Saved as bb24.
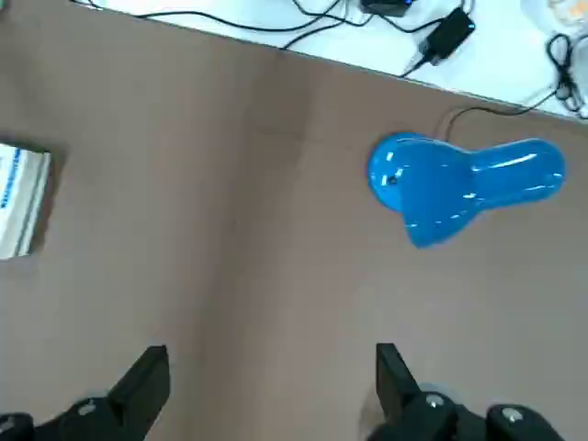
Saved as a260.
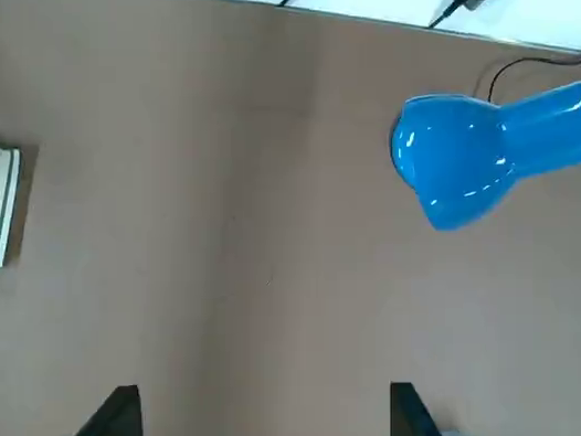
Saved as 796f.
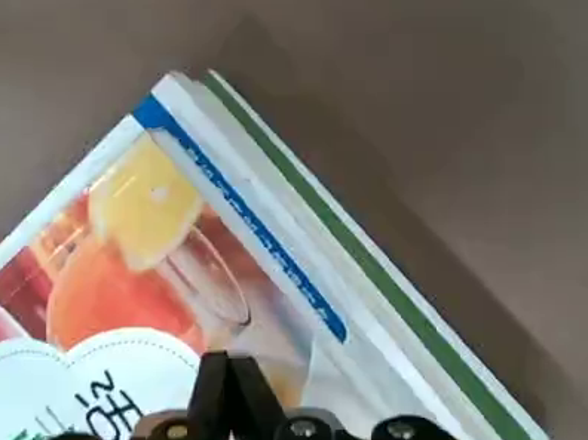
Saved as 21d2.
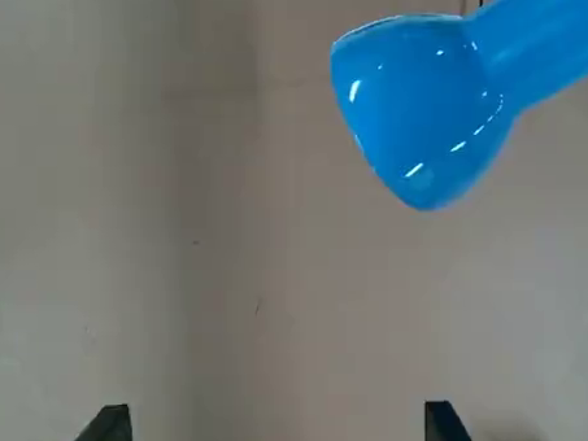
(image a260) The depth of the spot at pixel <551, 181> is 61.3 centimetres.
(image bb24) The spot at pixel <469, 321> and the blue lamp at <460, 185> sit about 43.7 centimetres from each other.
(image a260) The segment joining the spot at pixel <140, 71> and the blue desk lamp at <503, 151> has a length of 50.5 centimetres.
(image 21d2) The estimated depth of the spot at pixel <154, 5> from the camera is 55.7 centimetres.
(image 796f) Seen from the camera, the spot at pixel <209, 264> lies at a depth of 16.1 centimetres.
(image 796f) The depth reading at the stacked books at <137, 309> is 16.6 centimetres.
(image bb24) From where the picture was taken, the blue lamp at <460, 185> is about 30.2 centimetres away.
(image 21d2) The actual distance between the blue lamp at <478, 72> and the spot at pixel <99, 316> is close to 48.3 centimetres.
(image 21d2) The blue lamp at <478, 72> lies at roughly 22.9 centimetres from the camera.
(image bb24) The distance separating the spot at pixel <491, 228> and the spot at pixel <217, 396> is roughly 56.8 centimetres.
